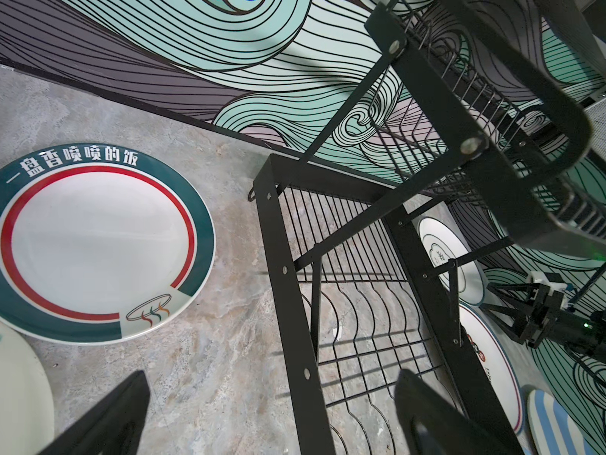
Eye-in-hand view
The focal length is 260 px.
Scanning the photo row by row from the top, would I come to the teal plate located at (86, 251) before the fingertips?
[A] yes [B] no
[A]
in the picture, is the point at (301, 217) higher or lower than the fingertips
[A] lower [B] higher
[B]
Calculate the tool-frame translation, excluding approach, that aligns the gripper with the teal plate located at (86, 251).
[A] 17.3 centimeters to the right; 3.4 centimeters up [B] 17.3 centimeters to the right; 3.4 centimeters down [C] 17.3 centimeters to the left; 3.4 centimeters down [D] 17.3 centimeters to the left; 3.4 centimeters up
[C]
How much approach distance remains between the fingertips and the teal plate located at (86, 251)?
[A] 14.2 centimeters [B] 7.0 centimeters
[A]
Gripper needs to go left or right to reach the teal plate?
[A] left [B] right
[A]
